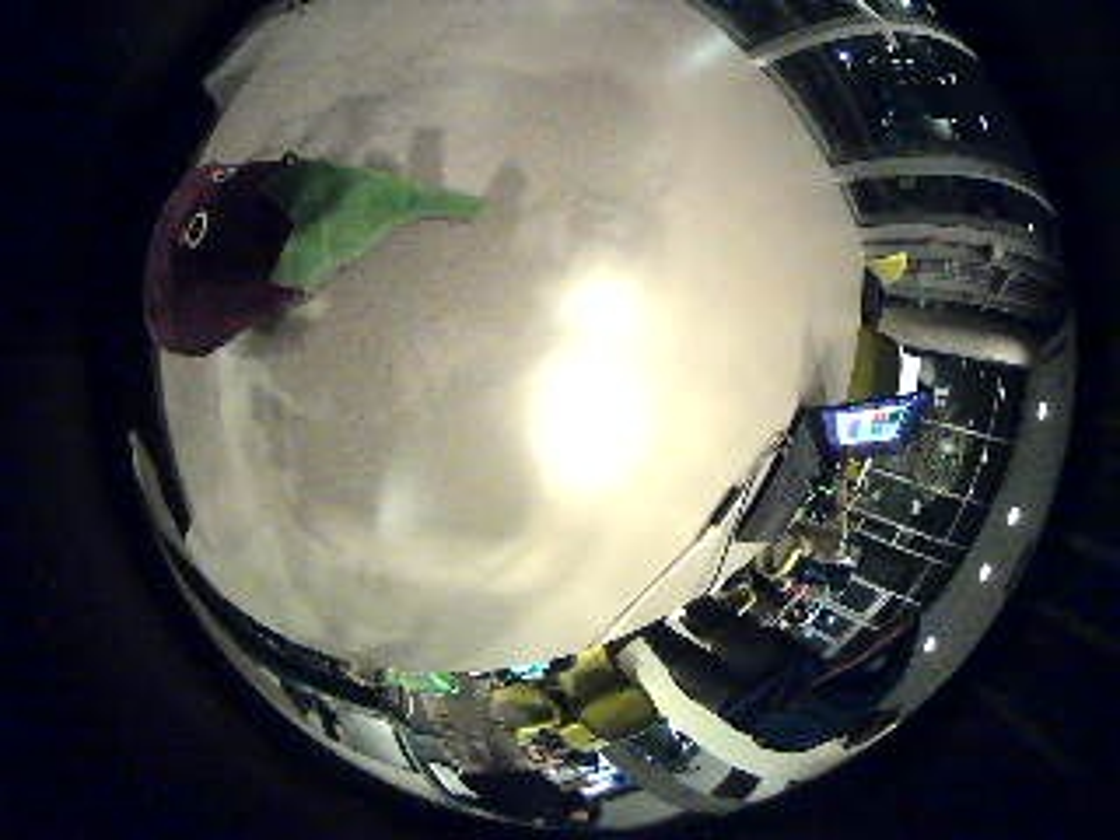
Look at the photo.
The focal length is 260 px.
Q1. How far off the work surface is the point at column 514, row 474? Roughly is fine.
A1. 0 cm.

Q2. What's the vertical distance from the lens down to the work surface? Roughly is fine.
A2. 15 cm.

